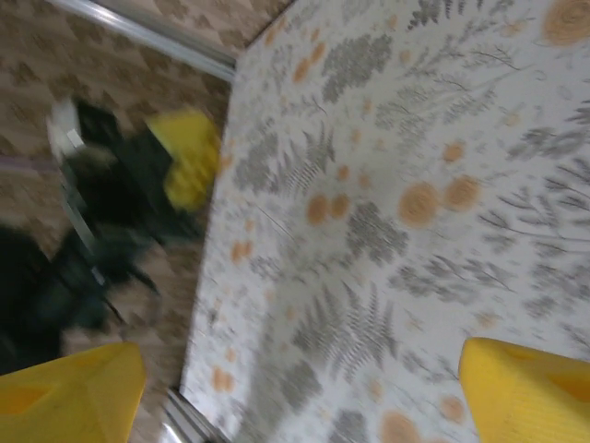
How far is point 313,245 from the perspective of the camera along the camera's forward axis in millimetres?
432

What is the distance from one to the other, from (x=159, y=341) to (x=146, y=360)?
43mm

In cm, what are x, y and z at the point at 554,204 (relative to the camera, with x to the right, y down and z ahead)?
(16.7, -1.1, 23.1)

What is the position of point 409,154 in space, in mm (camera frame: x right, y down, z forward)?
(106, -63, 339)

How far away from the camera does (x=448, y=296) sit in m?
0.279

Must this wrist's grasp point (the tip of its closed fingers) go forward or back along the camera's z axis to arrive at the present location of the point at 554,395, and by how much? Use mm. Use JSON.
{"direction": "back", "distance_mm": 30}

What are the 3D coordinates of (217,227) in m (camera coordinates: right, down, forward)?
(-0.155, 0.012, 0.695)

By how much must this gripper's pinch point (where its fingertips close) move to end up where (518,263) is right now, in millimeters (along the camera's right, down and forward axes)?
(148, -7, 148)

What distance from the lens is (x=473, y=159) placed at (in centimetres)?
28.4

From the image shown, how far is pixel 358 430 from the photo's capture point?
32.4cm

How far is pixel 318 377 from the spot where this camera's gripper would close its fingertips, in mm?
315

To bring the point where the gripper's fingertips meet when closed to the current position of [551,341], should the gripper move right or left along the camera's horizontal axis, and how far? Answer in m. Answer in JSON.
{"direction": "right", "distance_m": 0.154}

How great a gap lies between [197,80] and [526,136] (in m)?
0.742

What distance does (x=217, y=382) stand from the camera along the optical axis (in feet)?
1.866

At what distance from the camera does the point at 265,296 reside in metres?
0.501

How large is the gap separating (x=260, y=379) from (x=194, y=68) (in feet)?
2.253

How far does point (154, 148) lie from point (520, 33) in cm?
28.4

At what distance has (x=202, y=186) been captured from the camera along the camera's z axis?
26.2 cm

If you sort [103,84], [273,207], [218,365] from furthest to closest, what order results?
[103,84]
[218,365]
[273,207]

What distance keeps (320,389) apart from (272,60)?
538mm

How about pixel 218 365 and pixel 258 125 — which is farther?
pixel 258 125

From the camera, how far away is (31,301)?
26.1cm

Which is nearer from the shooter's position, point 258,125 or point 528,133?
point 528,133

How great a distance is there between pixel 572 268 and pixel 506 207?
0.058m

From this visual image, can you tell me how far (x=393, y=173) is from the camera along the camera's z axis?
0.352 metres

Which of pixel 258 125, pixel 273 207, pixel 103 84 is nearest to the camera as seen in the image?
pixel 273 207
